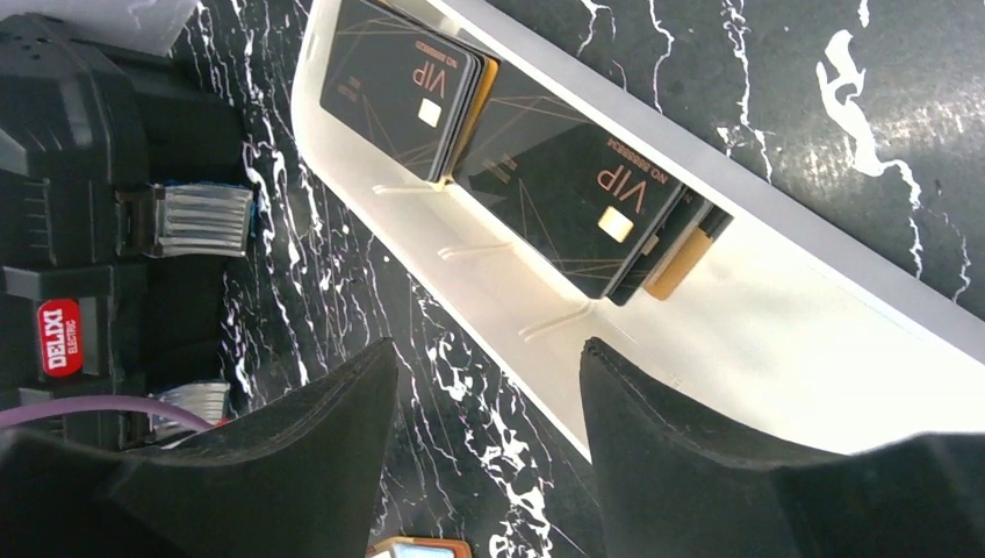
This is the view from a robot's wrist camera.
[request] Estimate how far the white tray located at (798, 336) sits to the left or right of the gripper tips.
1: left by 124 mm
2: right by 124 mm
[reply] 2: right by 124 mm
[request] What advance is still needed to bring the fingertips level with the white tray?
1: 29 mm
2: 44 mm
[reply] 1: 29 mm
